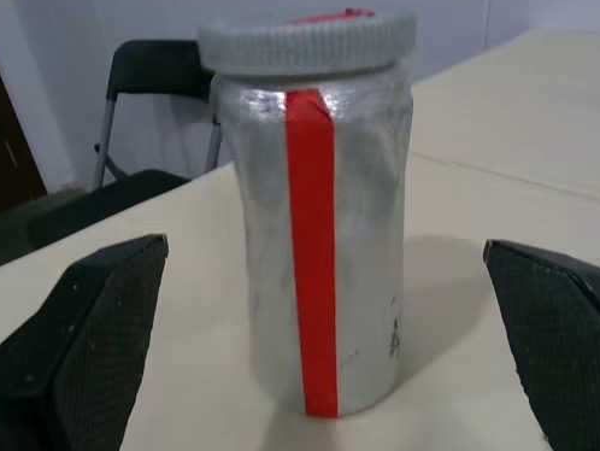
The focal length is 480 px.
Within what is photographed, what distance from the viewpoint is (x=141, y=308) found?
8.5 cm

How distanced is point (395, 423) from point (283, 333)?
0.131ft

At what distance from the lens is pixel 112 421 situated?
0.236 feet

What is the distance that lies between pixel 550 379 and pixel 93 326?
72 millimetres

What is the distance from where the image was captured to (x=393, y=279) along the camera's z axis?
0.455 feet

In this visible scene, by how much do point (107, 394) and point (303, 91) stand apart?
7.1 cm

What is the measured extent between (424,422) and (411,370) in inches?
0.66

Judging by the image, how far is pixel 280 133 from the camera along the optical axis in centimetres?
10.7

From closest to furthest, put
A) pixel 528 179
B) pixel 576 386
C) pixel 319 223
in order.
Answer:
1. pixel 576 386
2. pixel 319 223
3. pixel 528 179

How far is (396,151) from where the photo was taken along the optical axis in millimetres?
120

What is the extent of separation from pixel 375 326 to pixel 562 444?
0.228 feet

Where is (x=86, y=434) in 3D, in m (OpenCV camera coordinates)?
(-0.029, 0.028, 0.064)

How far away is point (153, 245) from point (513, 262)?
6.9 cm

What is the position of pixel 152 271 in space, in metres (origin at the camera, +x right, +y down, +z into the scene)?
(-0.028, 0.009, 0.091)

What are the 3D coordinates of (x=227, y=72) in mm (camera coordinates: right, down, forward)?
(-17, -35, 109)

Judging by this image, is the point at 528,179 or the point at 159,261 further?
the point at 528,179

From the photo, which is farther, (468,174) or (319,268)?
(468,174)

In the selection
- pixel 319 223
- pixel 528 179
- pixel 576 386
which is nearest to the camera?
pixel 576 386

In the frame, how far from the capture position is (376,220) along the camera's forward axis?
12.0 cm

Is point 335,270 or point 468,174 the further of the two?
point 468,174

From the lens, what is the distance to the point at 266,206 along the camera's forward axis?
0.118 m

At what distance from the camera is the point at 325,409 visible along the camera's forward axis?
0.476 feet

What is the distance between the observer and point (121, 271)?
0.250 feet
